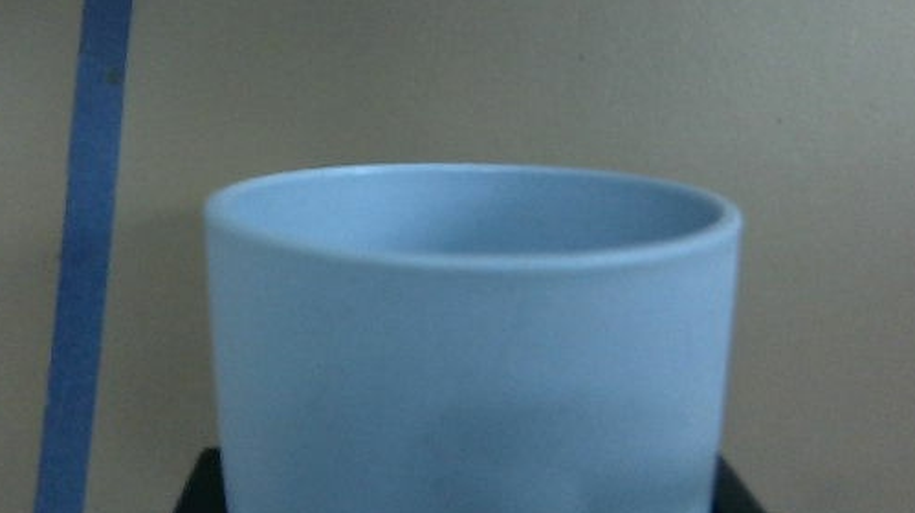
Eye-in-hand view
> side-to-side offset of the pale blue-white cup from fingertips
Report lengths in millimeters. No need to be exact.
1 right
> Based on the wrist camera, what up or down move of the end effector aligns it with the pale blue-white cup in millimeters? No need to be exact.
33 up
